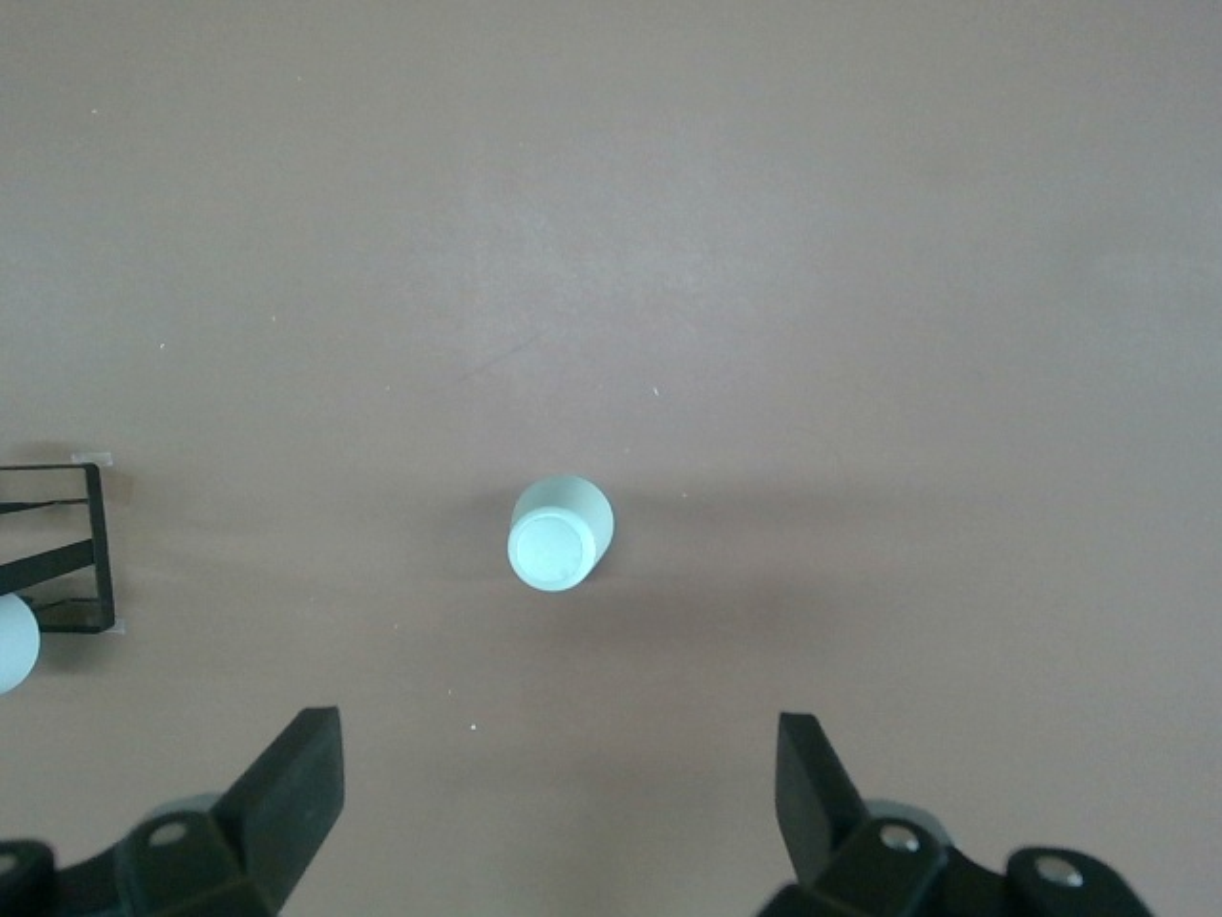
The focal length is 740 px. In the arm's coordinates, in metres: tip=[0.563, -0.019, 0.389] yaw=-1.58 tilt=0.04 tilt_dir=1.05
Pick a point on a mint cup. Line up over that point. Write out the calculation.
Mint cup: pixel (558, 535)
Spot straight below the gripper: (614, 490)
Error right in the image: about -0.033 m
Error up in the image: about -0.016 m
Image right, in the arm's axes = (cos(yaw), sin(yaw)) = (cos(-1.58), sin(-1.58)) = (-0.009, -1.000)
Image up, in the arm's axes = (-sin(yaw), cos(yaw)) = (1.000, -0.009)
Move = error right * image right + error up * image up = -0.033 * (-0.009, -1.000) + (-0.016) * (1.000, -0.009) = (-0.016, 0.033) m
Target = tip + move = (0.563, -0.019) + (-0.016, 0.033) = (0.547, 0.014) m
Distance to move = sqrt((-0.016)^2 + 0.033^2) = 0.037 m
Lined up before the move (within 0.02 m)? 0.037 >= 0.02, so no
